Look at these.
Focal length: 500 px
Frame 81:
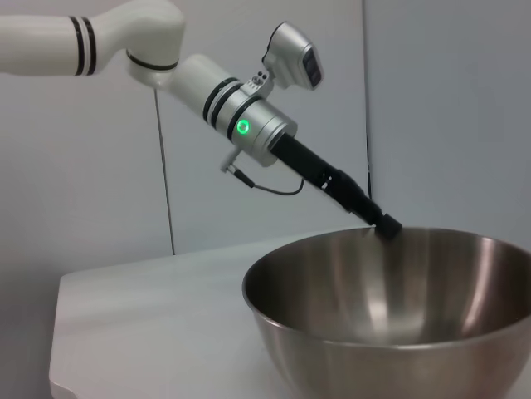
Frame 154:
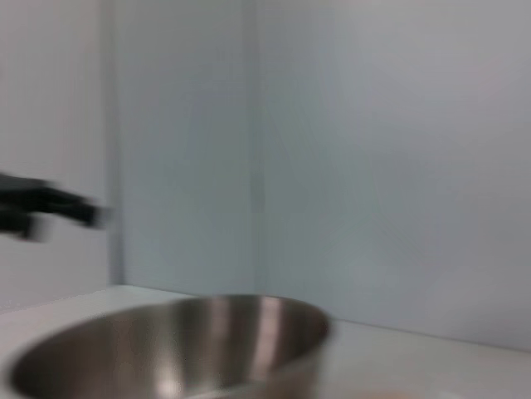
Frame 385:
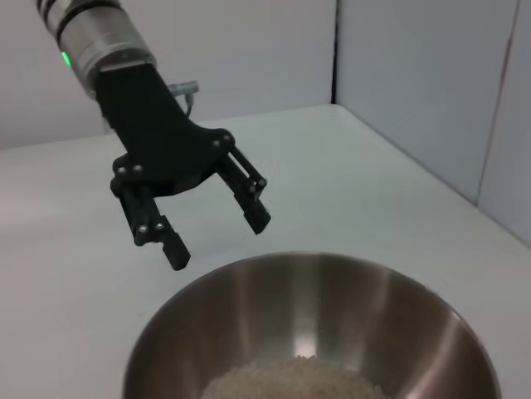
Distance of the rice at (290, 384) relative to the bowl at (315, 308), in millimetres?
62mm

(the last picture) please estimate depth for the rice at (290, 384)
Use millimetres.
390mm

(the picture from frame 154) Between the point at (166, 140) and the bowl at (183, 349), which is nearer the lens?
the bowl at (183, 349)

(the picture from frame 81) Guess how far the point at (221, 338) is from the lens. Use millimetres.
518mm

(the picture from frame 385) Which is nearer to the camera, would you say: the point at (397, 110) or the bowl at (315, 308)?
the bowl at (315, 308)

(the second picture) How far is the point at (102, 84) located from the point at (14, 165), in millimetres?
224mm

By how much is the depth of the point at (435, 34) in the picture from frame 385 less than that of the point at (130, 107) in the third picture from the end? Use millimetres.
218mm

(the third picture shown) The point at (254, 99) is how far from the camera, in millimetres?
895mm

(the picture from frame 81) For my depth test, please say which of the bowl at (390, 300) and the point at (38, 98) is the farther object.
the point at (38, 98)

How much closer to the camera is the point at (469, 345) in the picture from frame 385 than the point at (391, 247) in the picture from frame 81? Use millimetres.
164mm

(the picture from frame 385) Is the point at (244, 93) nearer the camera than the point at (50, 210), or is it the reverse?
the point at (50, 210)

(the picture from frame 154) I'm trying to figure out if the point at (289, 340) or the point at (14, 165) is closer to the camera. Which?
the point at (289, 340)

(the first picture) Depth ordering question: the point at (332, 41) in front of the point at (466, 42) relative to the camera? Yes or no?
no

